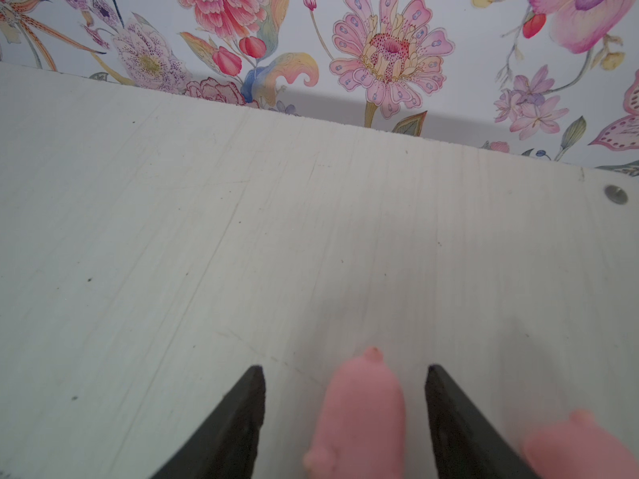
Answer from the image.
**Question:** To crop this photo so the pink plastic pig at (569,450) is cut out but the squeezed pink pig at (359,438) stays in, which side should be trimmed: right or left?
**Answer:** right

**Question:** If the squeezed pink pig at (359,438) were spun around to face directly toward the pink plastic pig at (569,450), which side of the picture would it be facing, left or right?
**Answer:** right

